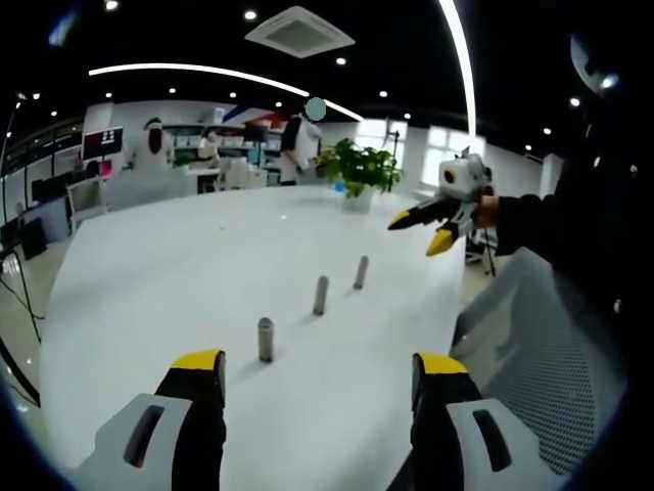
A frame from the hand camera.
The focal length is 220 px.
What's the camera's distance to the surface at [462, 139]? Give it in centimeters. about 372.3 cm
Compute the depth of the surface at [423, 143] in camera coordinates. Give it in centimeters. about 424.9 cm
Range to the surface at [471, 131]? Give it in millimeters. about 3454 mm
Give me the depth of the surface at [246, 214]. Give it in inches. about 28.4 in
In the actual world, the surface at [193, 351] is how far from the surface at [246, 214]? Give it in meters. about 0.595 m
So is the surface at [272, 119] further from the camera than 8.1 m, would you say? no
